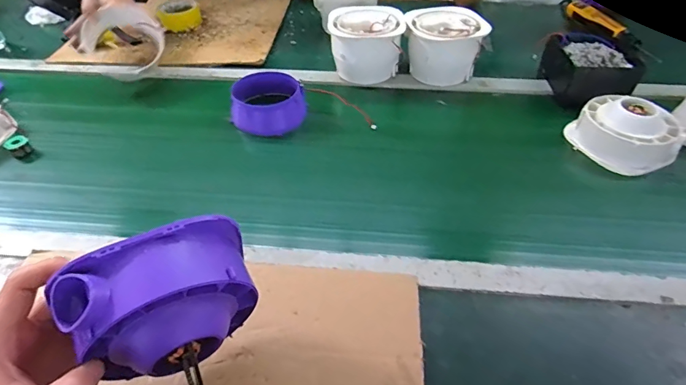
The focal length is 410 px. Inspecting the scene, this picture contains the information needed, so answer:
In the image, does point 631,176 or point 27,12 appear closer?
point 631,176

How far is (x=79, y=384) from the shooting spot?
0.262 metres

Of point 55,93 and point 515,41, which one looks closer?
point 55,93

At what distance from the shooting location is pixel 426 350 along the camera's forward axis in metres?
0.422

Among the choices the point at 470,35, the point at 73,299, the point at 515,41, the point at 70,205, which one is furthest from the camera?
the point at 515,41

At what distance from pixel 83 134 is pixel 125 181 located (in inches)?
6.00

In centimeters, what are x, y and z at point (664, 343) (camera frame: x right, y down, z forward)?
(32.6, 15.3, 41.8)

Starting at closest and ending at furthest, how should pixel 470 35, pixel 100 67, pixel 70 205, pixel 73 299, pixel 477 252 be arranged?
pixel 73 299
pixel 477 252
pixel 70 205
pixel 470 35
pixel 100 67

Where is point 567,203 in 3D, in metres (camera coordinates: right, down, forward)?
(0.322, 0.016, 0.589)

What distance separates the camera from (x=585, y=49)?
721mm

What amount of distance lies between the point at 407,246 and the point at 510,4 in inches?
33.94

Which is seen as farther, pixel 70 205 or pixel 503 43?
pixel 503 43

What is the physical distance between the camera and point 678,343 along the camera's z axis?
417 mm

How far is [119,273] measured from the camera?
0.273m

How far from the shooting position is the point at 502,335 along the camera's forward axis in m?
0.426

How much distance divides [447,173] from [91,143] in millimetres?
576

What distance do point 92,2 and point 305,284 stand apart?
653mm

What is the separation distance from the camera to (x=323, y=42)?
0.904 meters

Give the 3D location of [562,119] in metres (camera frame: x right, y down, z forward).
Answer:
(0.374, -0.124, 0.701)

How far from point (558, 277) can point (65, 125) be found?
0.786m

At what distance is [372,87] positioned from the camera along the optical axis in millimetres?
787

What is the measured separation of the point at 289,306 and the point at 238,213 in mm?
188

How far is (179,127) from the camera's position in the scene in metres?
0.707
